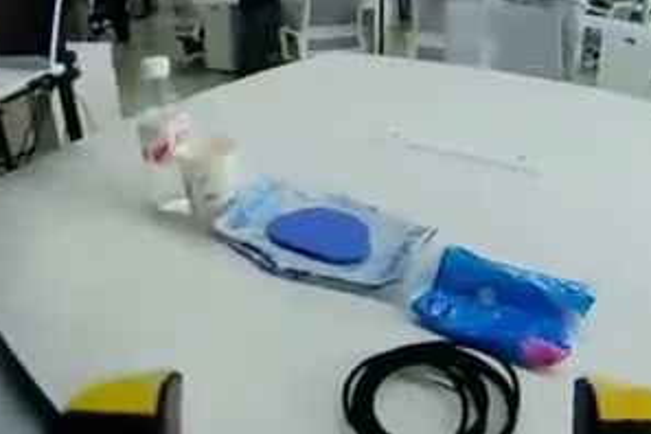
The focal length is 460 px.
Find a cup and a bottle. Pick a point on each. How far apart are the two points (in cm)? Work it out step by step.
Cup: at (207, 161), depth ~ 44.4 cm
Bottle: at (163, 123), depth ~ 46.1 cm
Difference in the image plane ~ 7.3 cm
Depth difference = 46.1 - 44.4 = 1.7 cm
Distance = sqrt(difference in the image plane**2 + depth difference**2) = sqrt(7.3**2 + 1.7**2) = 7.5 cm
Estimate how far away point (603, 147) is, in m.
0.70
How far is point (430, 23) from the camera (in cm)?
263.3
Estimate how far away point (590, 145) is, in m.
0.71
